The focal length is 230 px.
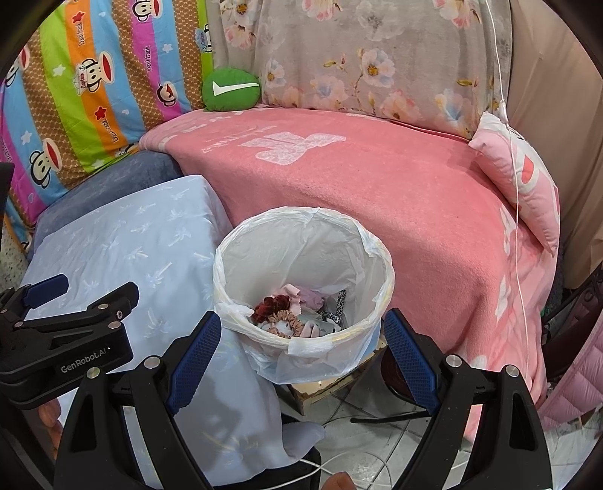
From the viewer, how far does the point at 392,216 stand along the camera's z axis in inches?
13.89

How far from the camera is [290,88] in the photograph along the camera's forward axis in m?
0.998

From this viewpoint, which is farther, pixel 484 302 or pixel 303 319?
pixel 303 319

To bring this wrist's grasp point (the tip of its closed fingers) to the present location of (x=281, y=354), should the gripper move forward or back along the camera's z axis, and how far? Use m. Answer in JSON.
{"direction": "forward", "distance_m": 0.112}

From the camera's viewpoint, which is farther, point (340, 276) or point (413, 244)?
point (340, 276)

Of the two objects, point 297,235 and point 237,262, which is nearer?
point 237,262

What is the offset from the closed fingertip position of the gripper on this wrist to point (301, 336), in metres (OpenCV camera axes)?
(-0.005, 0.112, 0.276)

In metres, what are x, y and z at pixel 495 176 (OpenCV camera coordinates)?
(0.481, -0.193, 0.412)

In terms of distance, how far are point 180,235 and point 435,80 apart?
0.956 metres

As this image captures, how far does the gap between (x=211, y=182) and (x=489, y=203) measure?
72.3 centimetres

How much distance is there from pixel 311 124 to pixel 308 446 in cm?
89.1

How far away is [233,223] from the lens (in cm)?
63.7

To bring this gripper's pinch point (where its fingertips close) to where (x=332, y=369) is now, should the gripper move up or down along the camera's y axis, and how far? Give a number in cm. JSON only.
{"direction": "down", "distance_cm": 11.1}

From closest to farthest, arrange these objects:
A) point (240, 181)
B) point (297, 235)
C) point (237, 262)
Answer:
point (237, 262), point (297, 235), point (240, 181)

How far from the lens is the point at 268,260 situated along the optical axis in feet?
1.435

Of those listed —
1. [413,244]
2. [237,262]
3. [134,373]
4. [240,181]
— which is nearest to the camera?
[134,373]

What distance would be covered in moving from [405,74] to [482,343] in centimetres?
91.2

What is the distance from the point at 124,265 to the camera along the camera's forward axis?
1.064ft

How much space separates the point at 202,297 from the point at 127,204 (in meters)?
0.429

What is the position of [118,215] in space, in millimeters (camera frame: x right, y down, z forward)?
(-463, -97, 447)

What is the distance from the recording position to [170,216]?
430 millimetres

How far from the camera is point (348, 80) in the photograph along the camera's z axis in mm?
798

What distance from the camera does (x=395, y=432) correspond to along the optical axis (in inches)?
26.14

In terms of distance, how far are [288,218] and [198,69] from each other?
1274 mm

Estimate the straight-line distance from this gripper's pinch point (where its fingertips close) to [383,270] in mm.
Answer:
210

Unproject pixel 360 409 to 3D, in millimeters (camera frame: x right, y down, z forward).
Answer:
(224, 615, 753)

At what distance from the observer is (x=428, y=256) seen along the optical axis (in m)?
0.323
